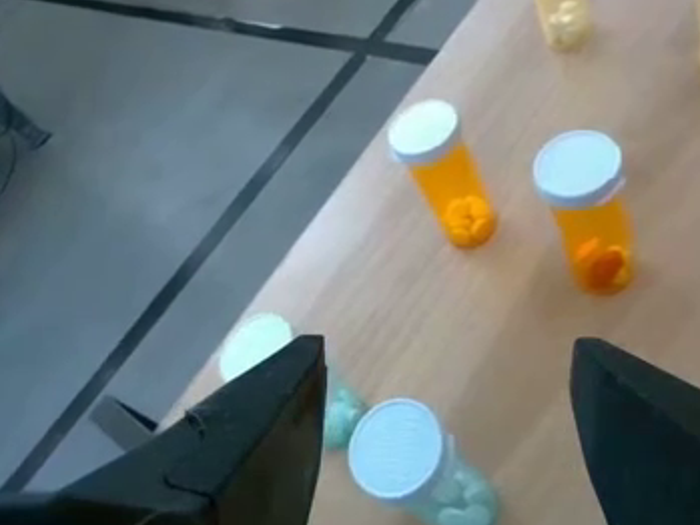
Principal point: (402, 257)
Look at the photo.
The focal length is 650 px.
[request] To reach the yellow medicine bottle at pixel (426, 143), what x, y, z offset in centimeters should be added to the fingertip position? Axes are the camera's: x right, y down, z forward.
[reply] (-0.1, -5.8, 11.6)
